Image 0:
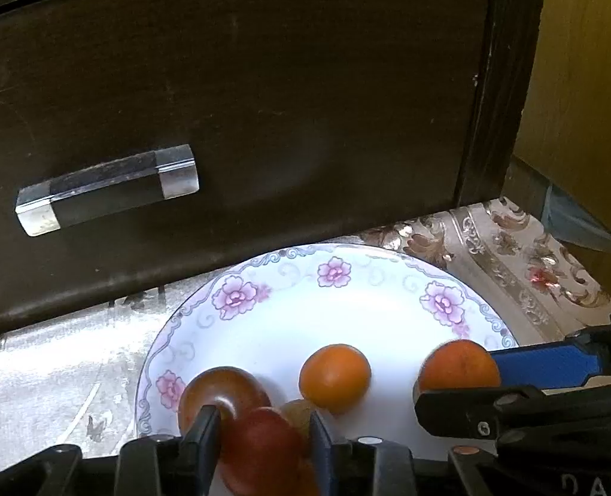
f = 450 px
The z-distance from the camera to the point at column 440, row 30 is 226 mm.
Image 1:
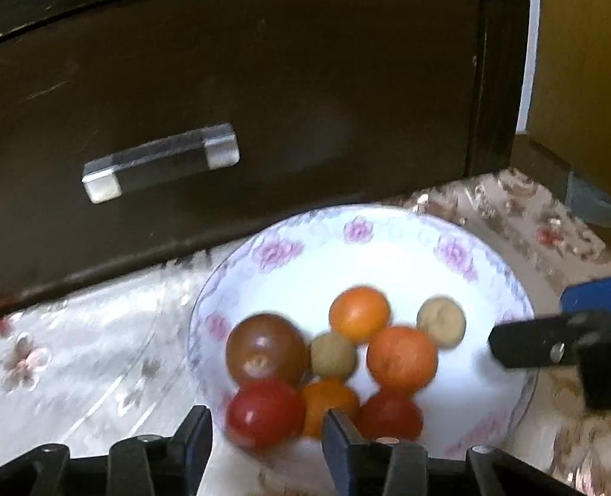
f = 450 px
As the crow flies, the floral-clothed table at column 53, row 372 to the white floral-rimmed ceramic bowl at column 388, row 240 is 228 mm.
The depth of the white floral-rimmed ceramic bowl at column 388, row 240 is 281 mm.
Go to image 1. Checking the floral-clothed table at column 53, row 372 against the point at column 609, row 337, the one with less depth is the point at column 609, row 337.
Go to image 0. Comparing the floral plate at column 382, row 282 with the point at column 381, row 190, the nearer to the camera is the floral plate at column 382, row 282.
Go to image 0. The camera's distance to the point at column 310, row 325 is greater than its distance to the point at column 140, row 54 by 58 mm.
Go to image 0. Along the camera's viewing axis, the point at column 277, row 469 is 134 mm out.
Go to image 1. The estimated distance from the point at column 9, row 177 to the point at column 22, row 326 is 106 mm.
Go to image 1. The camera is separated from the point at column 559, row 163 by 789 mm.
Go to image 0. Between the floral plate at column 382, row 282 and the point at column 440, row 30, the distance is 150 mm.
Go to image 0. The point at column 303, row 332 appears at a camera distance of 234 mm.
